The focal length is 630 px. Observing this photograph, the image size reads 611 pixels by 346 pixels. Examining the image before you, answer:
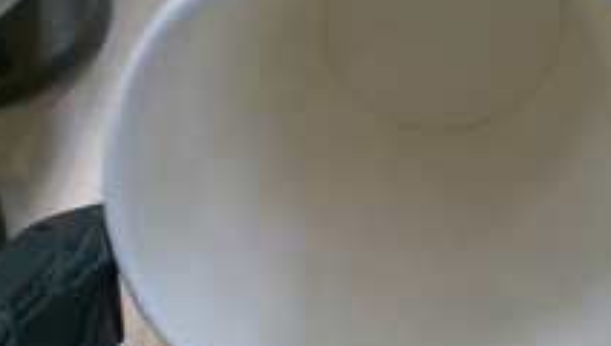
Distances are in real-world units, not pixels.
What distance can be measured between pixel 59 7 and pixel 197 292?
161 millimetres

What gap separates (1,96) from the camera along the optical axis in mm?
196

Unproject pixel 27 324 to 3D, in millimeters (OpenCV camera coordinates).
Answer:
(-29, 16, 65)

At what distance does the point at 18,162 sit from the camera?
0.639 feet

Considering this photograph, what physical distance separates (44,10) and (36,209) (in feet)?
0.217

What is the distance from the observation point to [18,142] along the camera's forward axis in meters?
0.198

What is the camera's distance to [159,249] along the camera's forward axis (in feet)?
0.251

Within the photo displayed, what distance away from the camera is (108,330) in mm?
80

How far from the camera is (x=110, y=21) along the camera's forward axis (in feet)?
0.738

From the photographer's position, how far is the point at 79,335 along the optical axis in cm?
7.5

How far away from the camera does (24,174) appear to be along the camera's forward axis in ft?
0.635

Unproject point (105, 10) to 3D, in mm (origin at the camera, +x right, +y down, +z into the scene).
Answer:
(-69, -55, 221)

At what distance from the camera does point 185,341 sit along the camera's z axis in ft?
0.252

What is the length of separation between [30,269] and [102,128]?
0.465 feet

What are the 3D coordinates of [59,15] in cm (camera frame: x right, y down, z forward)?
(-8.0, -5.1, 20.9)
